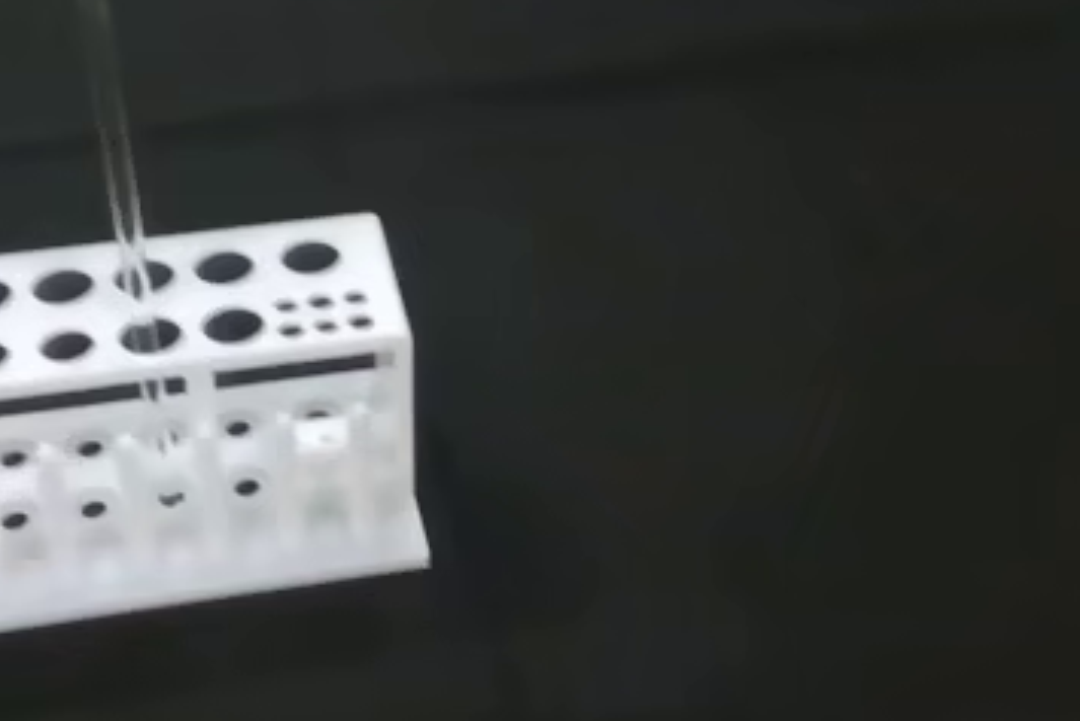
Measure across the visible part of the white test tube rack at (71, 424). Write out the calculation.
Actual size: about 13.1 cm
Opposite edges: (47, 250), (97, 612)
Size in pixels = sqrt((97 - 47)^2 + (612 - 250)^2) = 365 px
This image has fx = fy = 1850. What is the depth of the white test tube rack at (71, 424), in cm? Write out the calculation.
Depth = focal length * actual size / size in pixels = 1850 * 13.1 / 365 = 66.4 cm
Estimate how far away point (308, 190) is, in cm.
85.0
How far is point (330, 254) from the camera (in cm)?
68.5
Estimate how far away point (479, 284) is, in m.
0.80
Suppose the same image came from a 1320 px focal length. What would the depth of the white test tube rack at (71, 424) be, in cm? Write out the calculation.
Depth = focal length * actual size / size in pixels = 1320 * 13.1 / 365 = 47.4 cm
